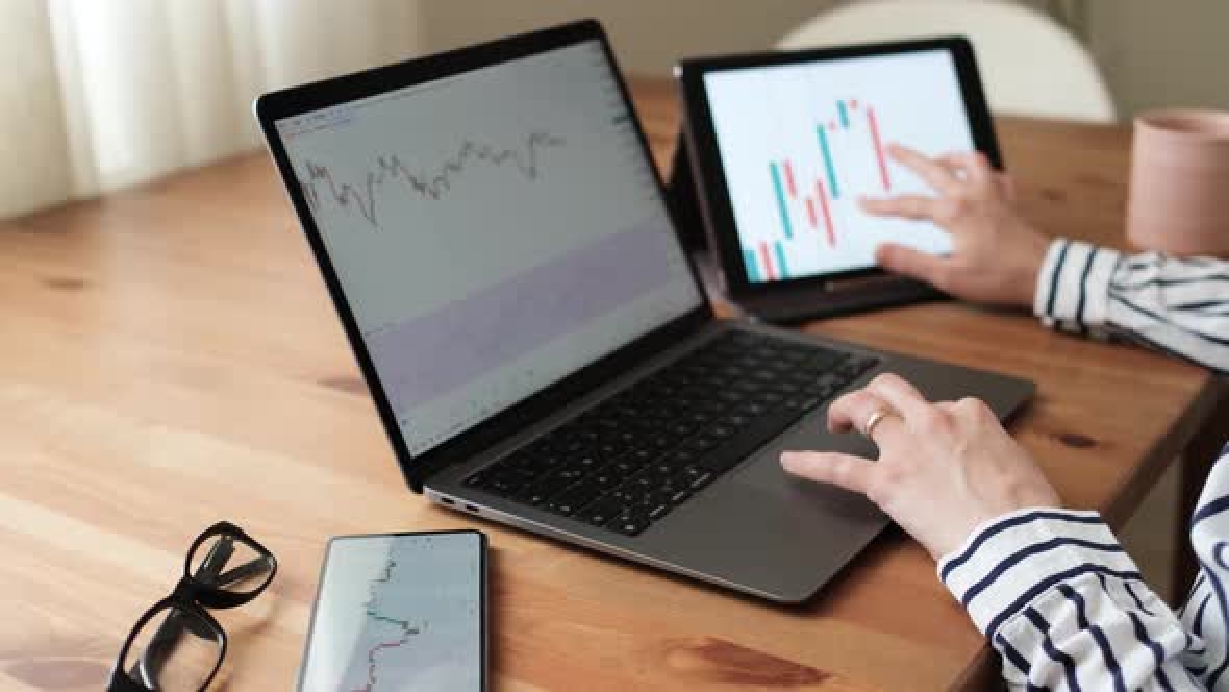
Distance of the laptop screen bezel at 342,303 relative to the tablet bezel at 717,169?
That's roughly 32.6 centimeters.

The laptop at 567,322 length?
Roughly 34.7 centimeters.

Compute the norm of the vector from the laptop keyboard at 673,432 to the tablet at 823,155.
Approximately 29.2 centimeters.

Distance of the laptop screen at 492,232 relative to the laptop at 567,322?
That's roughly 6.2 centimeters.

